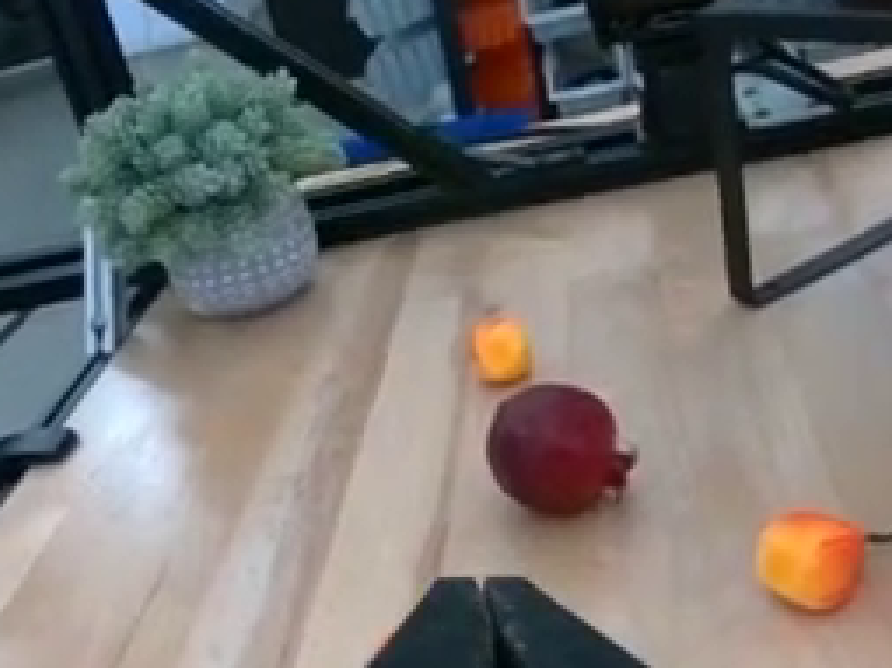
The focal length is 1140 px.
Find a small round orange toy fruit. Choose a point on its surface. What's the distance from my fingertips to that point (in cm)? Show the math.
Where the fingertips would meet: at (474, 624), depth ≈ 10.9 cm
Small round orange toy fruit: at (816, 543), depth ≈ 33.4 cm
Ahead = object depth - fingertip depth = 33.4 - 10.9 = 22.5 cm
Right of the fingertips ≈ 12.4 cm
Down from the fingertips ≈ 1.5 cm
Straight-line distance = √(ahead² + right² + down²) = √(22.5² + 12.4² + 1.5²) = 25.7 cm
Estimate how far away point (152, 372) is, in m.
0.65
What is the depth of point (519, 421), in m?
0.41
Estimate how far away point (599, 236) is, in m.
0.65
